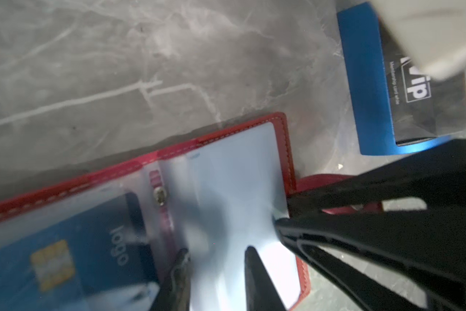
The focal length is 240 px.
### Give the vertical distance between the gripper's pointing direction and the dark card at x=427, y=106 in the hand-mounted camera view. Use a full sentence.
Aligning the fingers with the dark card at x=427, y=106, as seen in the wrist camera, takes a vertical move of 0.019 meters up.

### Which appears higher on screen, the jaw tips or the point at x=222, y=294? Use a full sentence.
In the image, the jaw tips appear higher than the point at x=222, y=294.

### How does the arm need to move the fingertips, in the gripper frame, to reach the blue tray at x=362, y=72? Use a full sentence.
The hand-frame displacement from the fingertips to the blue tray at x=362, y=72 is 0.101 meters to the right, 0.037 meters up and 0.111 meters forward.

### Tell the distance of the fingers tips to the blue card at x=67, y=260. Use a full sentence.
The blue card at x=67, y=260 is located 0.054 meters from the end effector's fingertips.

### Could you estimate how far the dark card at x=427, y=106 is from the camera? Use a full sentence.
The camera is separated from the dark card at x=427, y=106 by 0.170 meters.

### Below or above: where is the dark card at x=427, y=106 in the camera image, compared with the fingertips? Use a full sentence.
In the camera image, the dark card at x=427, y=106 is above the fingertips.

